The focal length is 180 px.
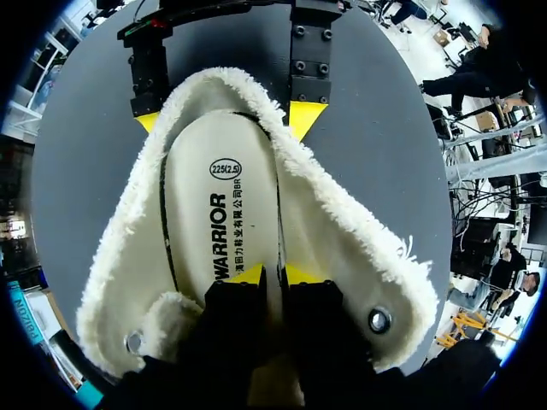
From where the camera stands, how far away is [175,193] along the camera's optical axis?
8.7 cm

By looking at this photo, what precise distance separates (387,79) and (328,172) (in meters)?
0.138

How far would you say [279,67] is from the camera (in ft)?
0.404

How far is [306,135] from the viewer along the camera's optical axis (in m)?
0.125

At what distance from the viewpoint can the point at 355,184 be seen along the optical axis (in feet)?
0.418

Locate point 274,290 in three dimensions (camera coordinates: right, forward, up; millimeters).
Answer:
(0, 99, -54)

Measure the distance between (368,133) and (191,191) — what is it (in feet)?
0.458

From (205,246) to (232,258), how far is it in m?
0.016

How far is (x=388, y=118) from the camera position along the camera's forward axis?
13.2cm

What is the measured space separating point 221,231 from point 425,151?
20.4 cm

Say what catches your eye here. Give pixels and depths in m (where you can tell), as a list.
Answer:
- fleecy shoe [342,222]
- cream insole [206,206]: 0.093 m

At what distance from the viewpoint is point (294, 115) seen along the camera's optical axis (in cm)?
8.4

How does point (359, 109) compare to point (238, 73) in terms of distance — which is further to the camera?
point (359, 109)

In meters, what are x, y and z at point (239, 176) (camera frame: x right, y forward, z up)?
(-0.019, 0.093, 0.013)

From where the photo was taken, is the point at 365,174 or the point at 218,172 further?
the point at 365,174

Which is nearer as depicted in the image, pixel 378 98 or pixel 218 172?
pixel 218 172

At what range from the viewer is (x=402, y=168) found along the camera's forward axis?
0.132 meters

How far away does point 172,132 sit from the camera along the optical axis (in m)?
0.075
